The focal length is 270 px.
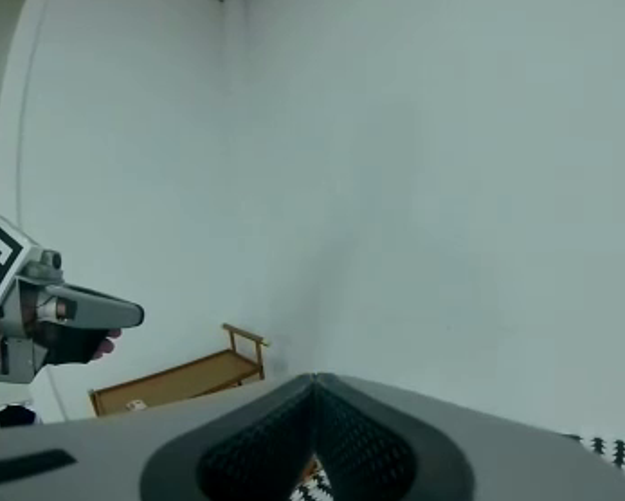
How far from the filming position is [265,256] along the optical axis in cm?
135.9

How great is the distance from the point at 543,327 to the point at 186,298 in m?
1.397

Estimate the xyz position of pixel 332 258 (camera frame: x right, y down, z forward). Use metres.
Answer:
(0.080, 0.033, 1.109)

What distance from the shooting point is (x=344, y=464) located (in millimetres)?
83

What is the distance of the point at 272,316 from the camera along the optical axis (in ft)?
4.432

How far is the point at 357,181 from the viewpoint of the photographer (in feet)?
3.339

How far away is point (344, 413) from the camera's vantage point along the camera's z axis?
0.279 ft

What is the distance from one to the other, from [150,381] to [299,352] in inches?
26.22

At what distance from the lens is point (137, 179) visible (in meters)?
1.072

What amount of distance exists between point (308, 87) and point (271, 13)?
69.0cm

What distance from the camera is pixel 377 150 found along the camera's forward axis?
3.152 feet

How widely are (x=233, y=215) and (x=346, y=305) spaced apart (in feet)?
2.551

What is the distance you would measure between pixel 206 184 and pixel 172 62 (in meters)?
0.683

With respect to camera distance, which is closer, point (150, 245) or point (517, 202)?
point (517, 202)

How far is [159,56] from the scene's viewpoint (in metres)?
1.108

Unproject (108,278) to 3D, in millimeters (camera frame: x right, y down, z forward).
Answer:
(-835, 117, 978)

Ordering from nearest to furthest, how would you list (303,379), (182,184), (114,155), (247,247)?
(303,379) → (114,155) → (182,184) → (247,247)

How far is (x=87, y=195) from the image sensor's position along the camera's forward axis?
0.917 metres

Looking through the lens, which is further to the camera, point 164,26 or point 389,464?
point 164,26

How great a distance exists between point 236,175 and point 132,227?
0.633 metres

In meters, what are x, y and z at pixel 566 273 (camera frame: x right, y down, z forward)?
(0.713, 0.067, 0.600)

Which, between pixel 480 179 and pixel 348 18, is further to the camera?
pixel 348 18

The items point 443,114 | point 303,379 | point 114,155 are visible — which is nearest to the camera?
point 303,379
